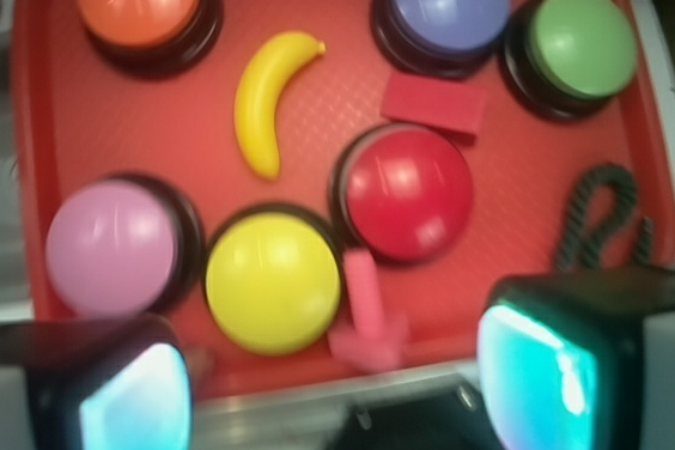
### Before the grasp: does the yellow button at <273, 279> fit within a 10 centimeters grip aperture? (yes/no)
Yes.

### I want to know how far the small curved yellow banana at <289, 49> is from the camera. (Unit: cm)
23.2 centimeters.

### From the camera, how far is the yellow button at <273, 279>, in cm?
20.7 centimeters.

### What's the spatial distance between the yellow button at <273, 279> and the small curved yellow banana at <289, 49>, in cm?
13.3 centimeters.

